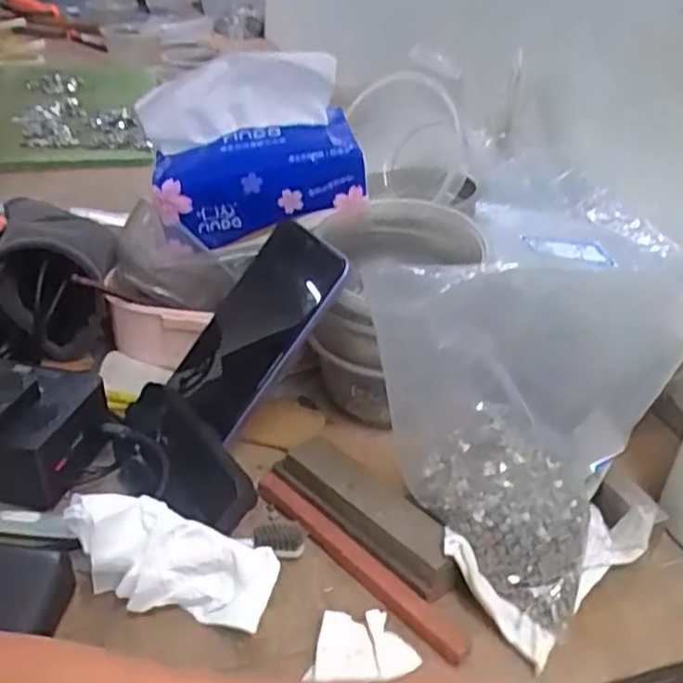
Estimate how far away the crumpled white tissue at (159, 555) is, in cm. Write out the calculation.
Edge pixels: (63, 516), (268, 601)
True size ~ 10.6 cm
Size in pixels = sqrt((268 - 63)**2 + (601 - 516)**2) = 222 px
Focal length ~ 700 px
Depth = focal length * true size / size in pixels = 700 * 10.6 / 222 = 33.4 cm
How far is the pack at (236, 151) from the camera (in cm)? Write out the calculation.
Edge pixels: (152, 192), (353, 133)
True size ~ 14.0 cm
Size in pixels = sqrt((353 - 152)**2 + (192 - 133)**2) = 209 px
Depth = focal length * true size / size in pixels = 700 * 14.0 / 209 = 46.9 cm
